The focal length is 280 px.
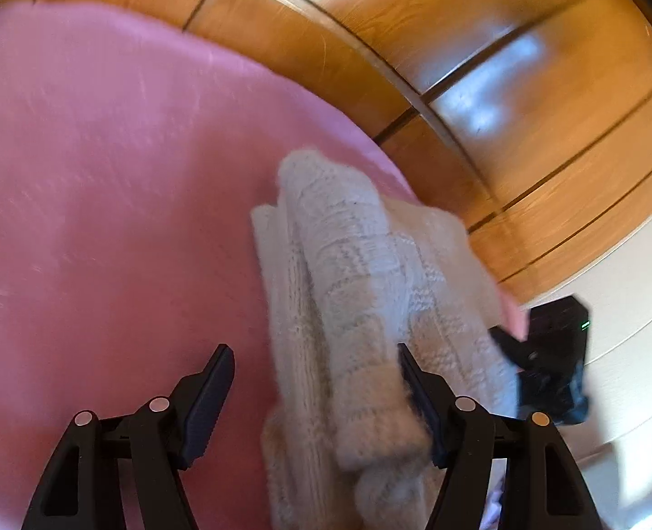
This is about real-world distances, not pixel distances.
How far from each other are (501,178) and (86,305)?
737 millimetres

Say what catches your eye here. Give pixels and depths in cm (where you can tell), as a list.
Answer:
- pink bedspread (85, 203): 11.2 cm
- cream knitted garment (354, 294)
- wooden panelled wardrobe (495, 89): 38.2 cm

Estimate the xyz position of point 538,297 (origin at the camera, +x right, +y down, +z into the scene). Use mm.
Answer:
(988, 136, 1017)

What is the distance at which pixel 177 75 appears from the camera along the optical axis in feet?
0.71

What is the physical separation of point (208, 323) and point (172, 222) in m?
0.07

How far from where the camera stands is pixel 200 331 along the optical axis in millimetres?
135

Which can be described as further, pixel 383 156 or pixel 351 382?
pixel 383 156

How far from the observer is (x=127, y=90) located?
0.532ft

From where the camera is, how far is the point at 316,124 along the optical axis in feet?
1.22

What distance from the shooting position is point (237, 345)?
0.15m

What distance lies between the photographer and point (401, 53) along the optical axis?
35.7cm

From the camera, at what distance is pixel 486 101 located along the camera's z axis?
0.41 meters

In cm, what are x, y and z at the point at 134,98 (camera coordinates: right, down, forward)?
(-16.0, -14.5, 16.6)

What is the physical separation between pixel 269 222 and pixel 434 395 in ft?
0.49

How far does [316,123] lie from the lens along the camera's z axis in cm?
37.4

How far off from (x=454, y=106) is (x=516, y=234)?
476 mm

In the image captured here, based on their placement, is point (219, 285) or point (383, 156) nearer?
point (219, 285)

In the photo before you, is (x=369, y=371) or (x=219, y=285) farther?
(x=219, y=285)
